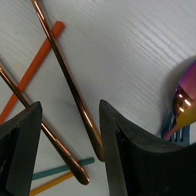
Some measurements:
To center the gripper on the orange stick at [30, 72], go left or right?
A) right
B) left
B
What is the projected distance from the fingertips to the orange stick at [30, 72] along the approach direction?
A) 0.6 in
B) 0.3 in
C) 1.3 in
C
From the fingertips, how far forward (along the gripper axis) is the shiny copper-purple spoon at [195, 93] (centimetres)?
0.8 cm
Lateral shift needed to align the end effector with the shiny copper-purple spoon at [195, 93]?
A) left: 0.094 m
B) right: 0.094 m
B
